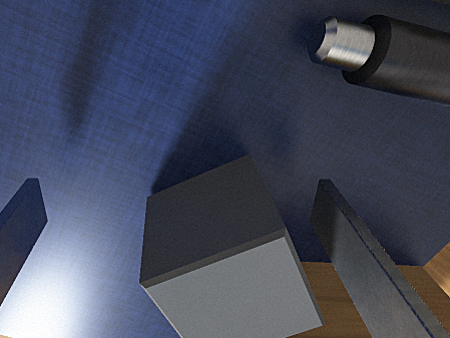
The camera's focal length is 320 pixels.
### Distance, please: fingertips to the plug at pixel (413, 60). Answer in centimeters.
About 7.2 centimeters straight-line.

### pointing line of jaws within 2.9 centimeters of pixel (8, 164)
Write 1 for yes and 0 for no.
0

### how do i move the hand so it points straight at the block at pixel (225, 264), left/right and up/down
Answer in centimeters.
Go 1.1 centimeters right and 0.1 centimeters down.

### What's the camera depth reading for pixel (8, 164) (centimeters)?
Approximately 10.6 centimeters.

